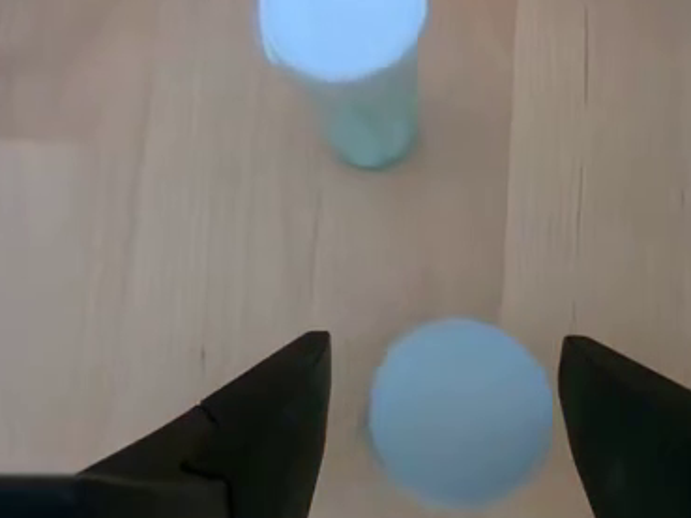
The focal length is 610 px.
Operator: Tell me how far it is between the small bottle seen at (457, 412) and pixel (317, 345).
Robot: It comes to 27 millimeters.
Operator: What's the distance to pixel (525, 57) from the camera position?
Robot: Approximately 156 millimeters.
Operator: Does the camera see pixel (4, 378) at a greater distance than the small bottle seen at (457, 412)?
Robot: Yep
